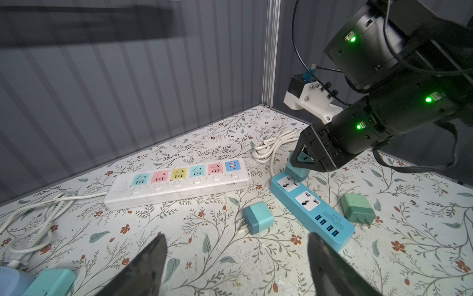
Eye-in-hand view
Operator: Coming at the teal cube plug at pixel (357, 208) from the side opposite the blue square socket block at pixel (142, 178): is that the right or left in the camera image?
Robot: right
Operator: In photo terms, if a rope tied to the blue square socket block at pixel (142, 178) is pulled rightwards, does the blue square socket block at pixel (142, 178) move toward the centre or away from the centre?
Robot: toward the centre
Operator: Scanning this image right to left, as in Arabic, would you reach the white power strip at pixel (160, 186) after or before the centre?
Robot: after
Operator: If the arm must stay on the far side of the white power strip at pixel (160, 186) from the teal cube plug at pixel (357, 208), which side of the white power strip at pixel (160, 186) should it be on, right or left?
Robot: left
Operator: If each half of the frame held a separate inventory, which half's inventory, right or left, would contain the blue power strip at pixel (317, 216)?
Robot: right
